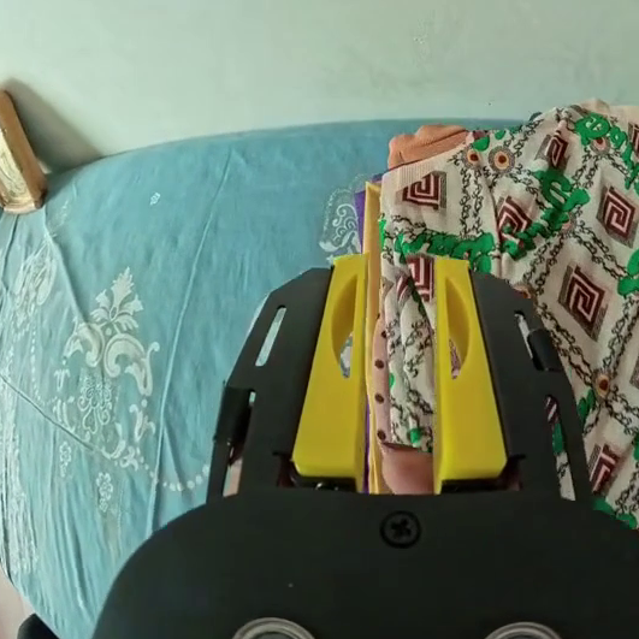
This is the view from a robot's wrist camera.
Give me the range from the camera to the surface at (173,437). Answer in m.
0.423m
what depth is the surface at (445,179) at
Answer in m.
0.273m
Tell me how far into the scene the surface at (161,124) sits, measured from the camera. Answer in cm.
64.7cm
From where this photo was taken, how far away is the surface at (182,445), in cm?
41.4cm
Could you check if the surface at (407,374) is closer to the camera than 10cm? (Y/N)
N
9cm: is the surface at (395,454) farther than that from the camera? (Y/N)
Y
